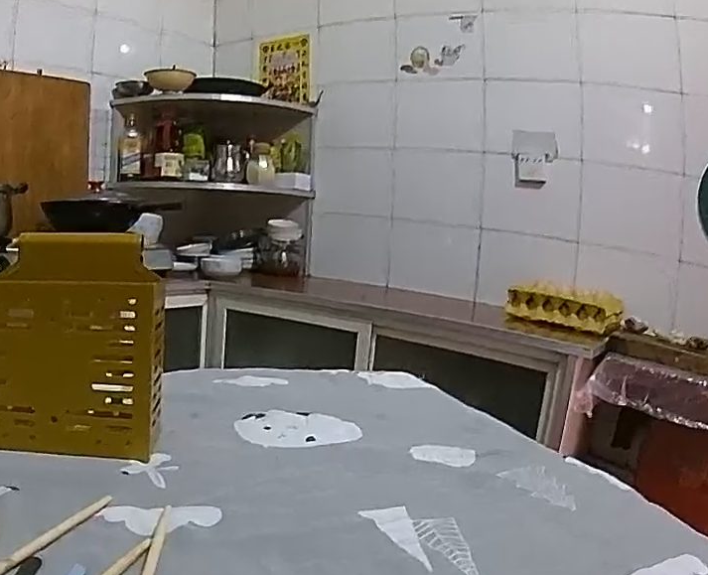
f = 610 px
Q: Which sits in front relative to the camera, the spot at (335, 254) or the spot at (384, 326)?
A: The spot at (384, 326).
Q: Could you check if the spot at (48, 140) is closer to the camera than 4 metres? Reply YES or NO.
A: YES.
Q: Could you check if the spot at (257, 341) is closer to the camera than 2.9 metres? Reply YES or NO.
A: YES.
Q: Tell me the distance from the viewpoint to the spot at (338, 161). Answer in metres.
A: Approx. 2.26 metres.
